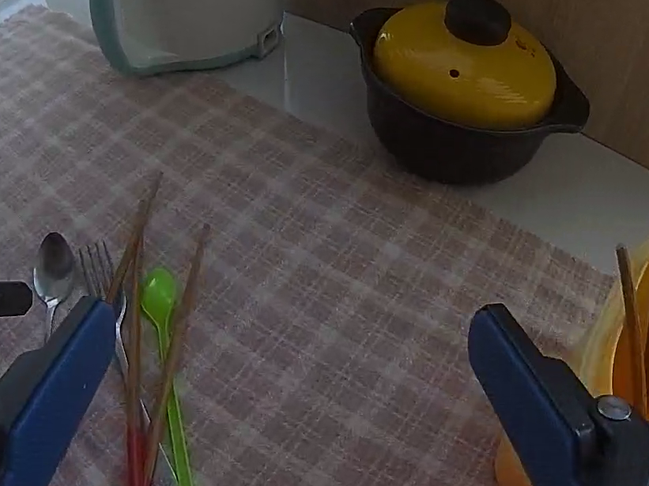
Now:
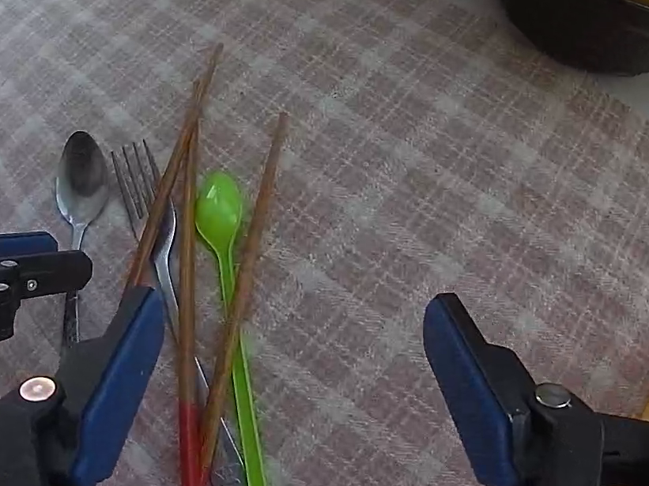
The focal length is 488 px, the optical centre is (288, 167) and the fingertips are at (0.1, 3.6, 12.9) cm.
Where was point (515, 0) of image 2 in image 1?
[388, 134]
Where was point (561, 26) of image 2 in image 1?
[423, 152]
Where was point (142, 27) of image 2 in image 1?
[101, 155]
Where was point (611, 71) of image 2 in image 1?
[468, 182]
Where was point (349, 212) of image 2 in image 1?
[254, 296]
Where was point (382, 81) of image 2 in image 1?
[282, 201]
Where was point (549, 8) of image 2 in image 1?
[410, 139]
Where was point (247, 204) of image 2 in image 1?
[179, 290]
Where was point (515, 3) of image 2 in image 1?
[388, 136]
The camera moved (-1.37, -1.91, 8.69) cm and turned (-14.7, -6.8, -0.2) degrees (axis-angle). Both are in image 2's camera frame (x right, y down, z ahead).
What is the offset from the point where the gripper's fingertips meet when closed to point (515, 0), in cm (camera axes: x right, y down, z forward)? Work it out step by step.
Same point in image 1: (388, 134)
Lens distortion: too large to triangulate
Estimated depth: about 24.8 cm
Right of the camera: about 13.2 cm
Down from the camera: about -9.7 cm
From the fingertips = (right, down, depth) - fingertips = (13.2, -9.7, 24.8) - (0.1, 3.6, 12.9) = (13.1, -13.3, 11.9) cm
If I closed now, would that point be between the fingertips? no
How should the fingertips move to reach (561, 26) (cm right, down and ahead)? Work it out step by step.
Same point in image 1: (423, 152)
Lens distortion: too large to triangulate
Estimated depth: about 22.8 cm
Right of the camera: about 15.0 cm
Down from the camera: about -7.7 cm
From the fingertips = (right, down, depth) - fingertips = (15.0, -7.7, 22.8) - (0.1, 3.6, 12.9) = (14.9, -11.3, 9.9) cm
If I closed now, would that point be between the fingertips? no
